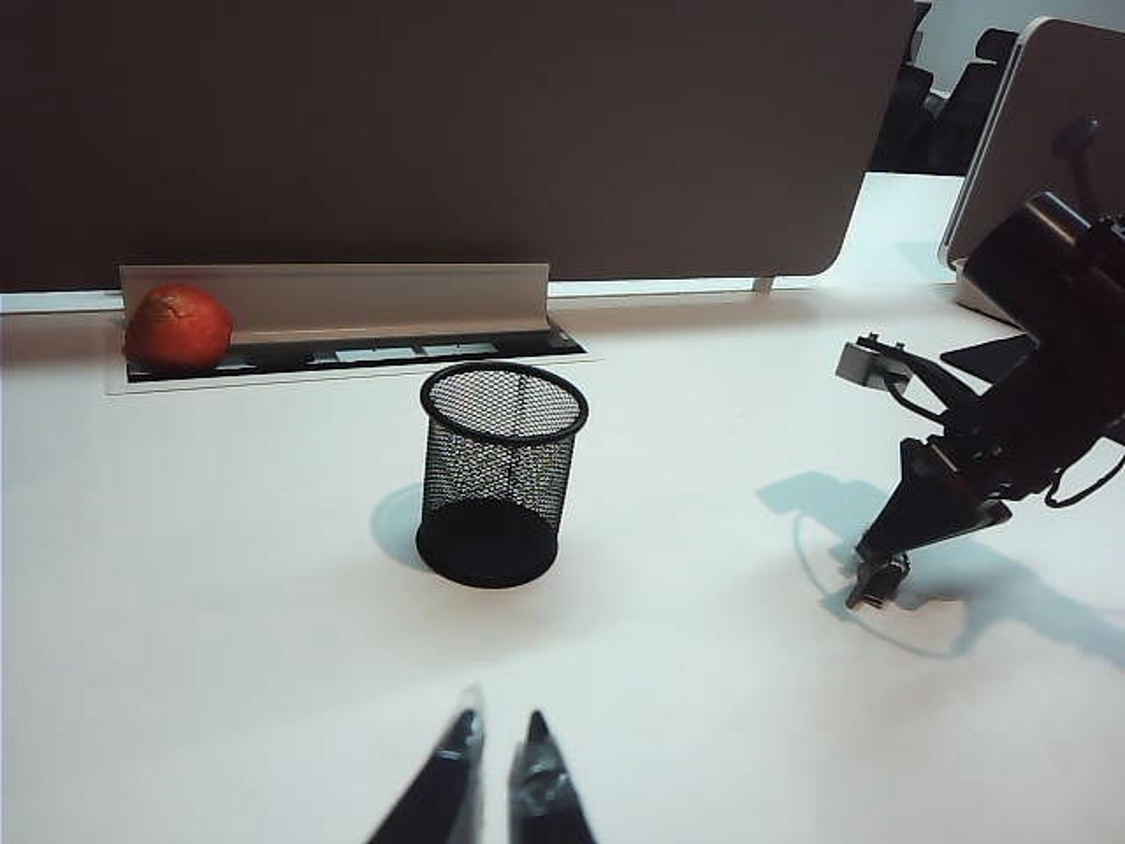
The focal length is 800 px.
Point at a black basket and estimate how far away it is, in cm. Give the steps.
Location: (505, 421)
Edge pixels: (499, 586), (505, 363)
Size in the image = sqrt((505 - 499)**2 + (586 - 363)**2) = 223 px
Physical size ~ 12.8 cm
Depth = focal length * physical size / size in the image = 800 * 12.8 / 223 = 45.9 cm
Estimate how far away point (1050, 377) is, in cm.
41.9
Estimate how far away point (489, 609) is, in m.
0.426
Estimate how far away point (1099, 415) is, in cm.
40.7
